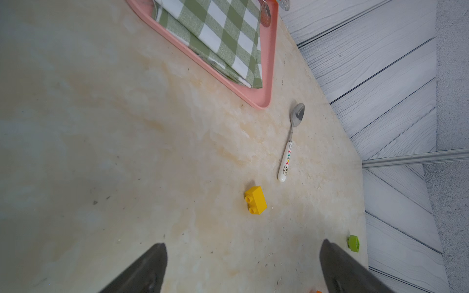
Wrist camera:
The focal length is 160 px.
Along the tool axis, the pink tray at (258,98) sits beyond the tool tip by 0.226 metres.
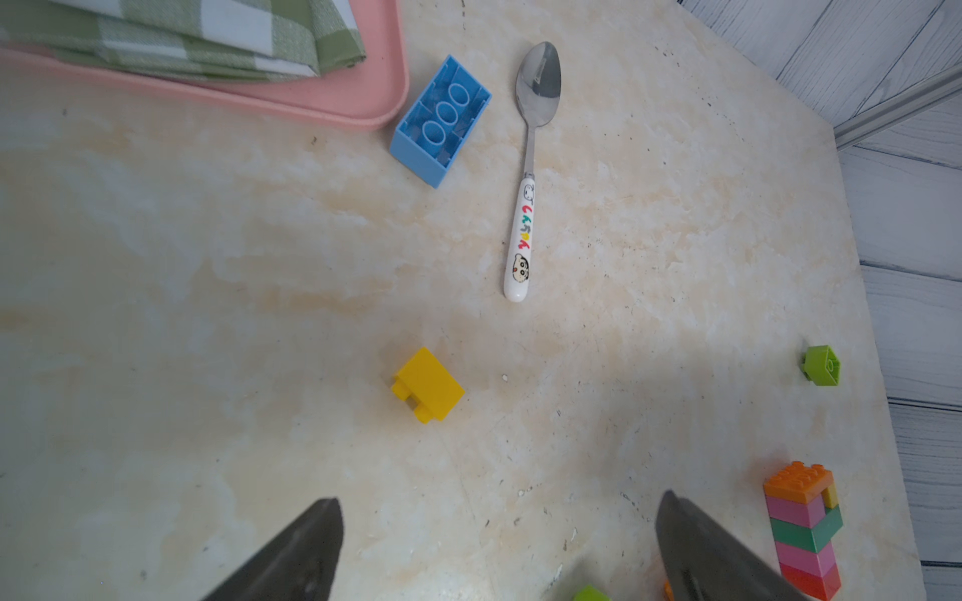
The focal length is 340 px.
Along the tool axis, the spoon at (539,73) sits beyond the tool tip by 0.226 metres.
